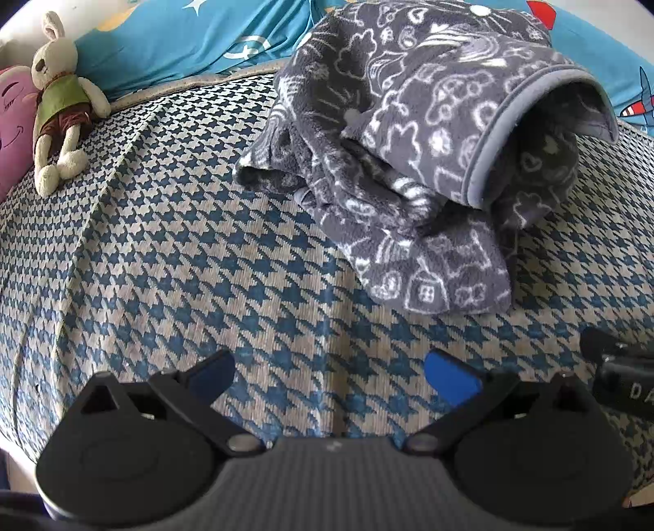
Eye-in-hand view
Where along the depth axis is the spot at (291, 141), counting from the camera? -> 7.1 inches
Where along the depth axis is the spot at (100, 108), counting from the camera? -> 12.9 inches
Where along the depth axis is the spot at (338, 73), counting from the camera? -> 6.8 inches
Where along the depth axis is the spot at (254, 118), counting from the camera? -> 11.8 inches
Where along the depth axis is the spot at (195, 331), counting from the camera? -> 7.5 inches
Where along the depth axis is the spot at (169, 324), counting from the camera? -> 7.6 inches
